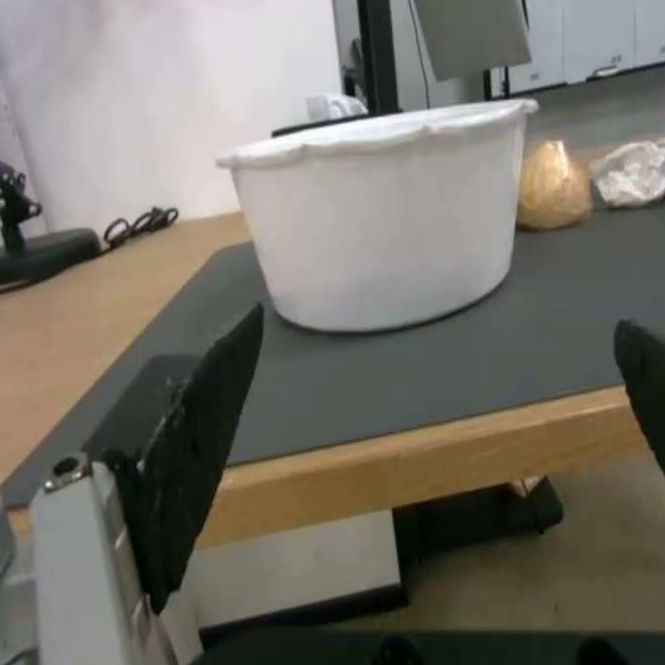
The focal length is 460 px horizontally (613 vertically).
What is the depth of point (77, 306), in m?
0.448
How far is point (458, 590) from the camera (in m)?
1.122
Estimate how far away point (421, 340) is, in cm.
27.6
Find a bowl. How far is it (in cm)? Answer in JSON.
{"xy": [385, 224], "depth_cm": 25.6}
